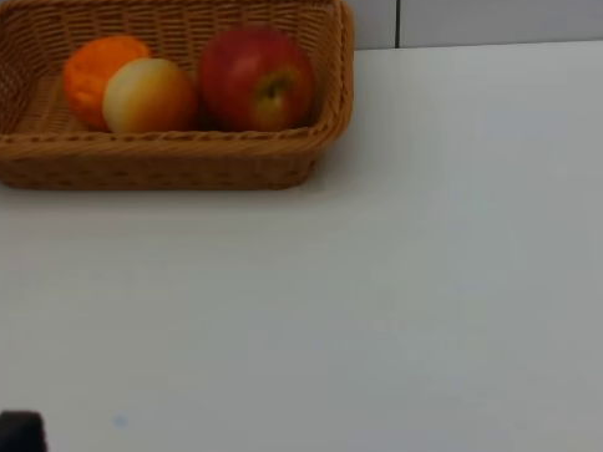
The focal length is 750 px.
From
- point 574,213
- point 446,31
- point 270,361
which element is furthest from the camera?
point 446,31

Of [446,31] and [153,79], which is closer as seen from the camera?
[153,79]

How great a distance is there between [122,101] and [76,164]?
0.056m

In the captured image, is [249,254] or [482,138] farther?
[482,138]

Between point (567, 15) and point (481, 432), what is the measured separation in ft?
1.365

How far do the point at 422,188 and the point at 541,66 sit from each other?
0.193 m

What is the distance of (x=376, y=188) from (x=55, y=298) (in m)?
0.238

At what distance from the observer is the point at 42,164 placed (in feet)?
1.756

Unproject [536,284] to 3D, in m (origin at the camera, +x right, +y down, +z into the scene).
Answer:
(0.153, 0.038, 0.484)

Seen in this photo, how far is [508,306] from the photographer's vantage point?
1.550ft

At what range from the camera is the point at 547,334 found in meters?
0.456

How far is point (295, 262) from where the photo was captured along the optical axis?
0.512 meters

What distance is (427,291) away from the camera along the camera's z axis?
19.12 inches

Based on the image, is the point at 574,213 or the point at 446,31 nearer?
the point at 574,213

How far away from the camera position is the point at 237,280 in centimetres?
50.3

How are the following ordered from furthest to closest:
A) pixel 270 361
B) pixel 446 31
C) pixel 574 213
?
pixel 446 31, pixel 574 213, pixel 270 361

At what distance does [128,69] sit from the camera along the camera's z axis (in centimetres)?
53.4

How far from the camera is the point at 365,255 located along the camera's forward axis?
511 mm

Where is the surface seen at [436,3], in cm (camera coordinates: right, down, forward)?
(11.7, -19.2, 65.8)

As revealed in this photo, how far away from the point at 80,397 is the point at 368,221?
22.5cm

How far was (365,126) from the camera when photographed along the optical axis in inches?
24.21

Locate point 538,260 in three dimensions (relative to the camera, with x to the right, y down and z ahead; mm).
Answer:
(159, 23, 499)

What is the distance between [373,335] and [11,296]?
0.240m
